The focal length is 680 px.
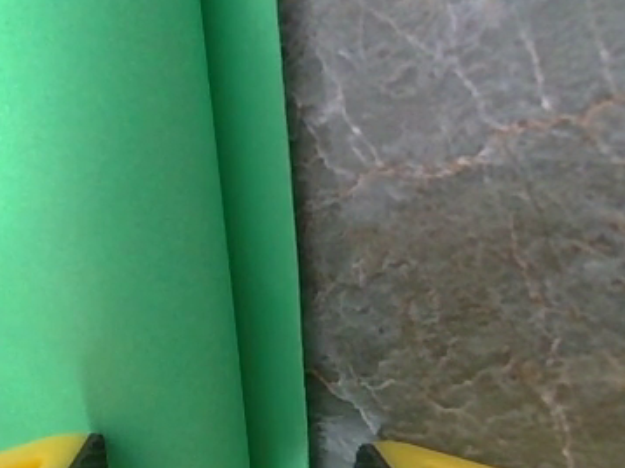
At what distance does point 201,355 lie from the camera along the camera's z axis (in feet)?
0.267

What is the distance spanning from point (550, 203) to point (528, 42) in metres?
0.016

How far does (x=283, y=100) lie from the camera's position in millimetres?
78

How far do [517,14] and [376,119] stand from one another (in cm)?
1.9

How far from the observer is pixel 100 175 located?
76 mm

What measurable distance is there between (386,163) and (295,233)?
0.055ft

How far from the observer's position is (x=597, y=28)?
0.064m

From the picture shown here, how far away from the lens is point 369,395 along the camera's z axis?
0.298ft

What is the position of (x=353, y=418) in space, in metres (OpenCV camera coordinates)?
(0.005, 0.025, 0.093)

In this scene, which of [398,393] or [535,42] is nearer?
[535,42]

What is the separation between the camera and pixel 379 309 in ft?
0.282

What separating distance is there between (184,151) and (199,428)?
34 millimetres

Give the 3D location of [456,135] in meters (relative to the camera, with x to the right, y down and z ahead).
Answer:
(0.015, -0.010, 0.074)

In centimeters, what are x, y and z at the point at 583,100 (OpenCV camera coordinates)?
(2.5, -1.3, 6.6)

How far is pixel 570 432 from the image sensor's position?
7.7 centimetres

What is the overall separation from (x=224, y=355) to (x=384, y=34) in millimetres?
42

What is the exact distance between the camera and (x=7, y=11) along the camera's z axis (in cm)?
7.4

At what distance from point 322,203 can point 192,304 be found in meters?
0.020

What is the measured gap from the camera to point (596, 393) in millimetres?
74
